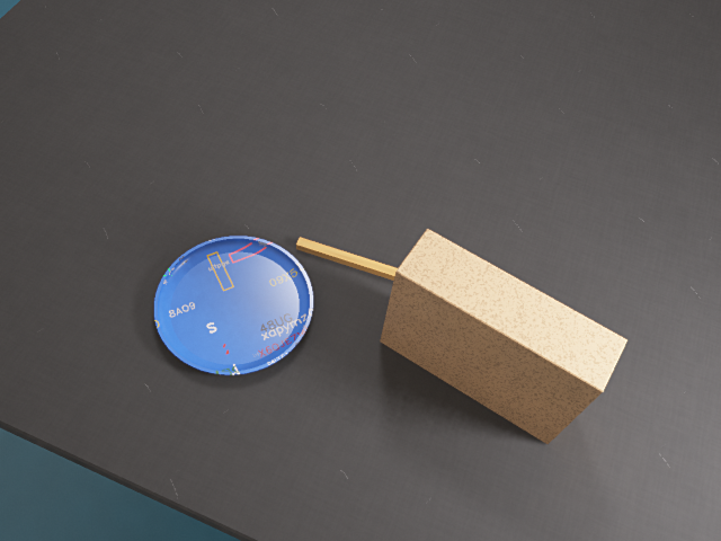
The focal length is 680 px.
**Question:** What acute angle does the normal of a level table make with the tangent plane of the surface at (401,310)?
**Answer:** 0 deg

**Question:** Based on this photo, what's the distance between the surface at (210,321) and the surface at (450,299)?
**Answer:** 237 millimetres

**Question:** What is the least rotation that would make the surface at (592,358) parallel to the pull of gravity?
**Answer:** 90 deg

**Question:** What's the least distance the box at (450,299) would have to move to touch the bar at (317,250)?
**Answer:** 20 millimetres

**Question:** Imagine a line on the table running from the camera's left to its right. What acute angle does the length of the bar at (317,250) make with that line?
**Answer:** 18 deg

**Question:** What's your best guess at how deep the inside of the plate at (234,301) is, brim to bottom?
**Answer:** 9 millimetres

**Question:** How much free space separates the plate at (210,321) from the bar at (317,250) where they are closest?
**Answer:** 14 millimetres

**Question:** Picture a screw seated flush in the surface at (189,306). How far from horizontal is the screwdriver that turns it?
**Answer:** 90 deg

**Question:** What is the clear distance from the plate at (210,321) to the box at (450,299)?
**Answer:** 67 millimetres

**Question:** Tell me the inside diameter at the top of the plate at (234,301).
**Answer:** 140 millimetres

